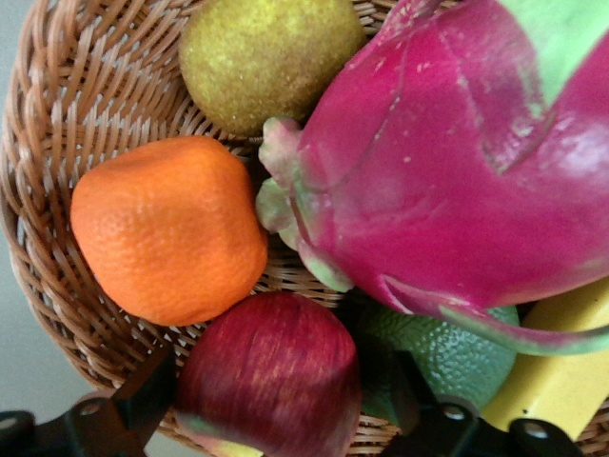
> From the camera's view, would pushing the dark green fruit @ <446, 357> on its right side make it slide toward the red apple?
a. yes
b. no
a. yes
> From the camera's view, which side of the red apple should you push, right or left, to slide it toward the dark green fruit @ <446, 357>?
a. right
b. left
b. left
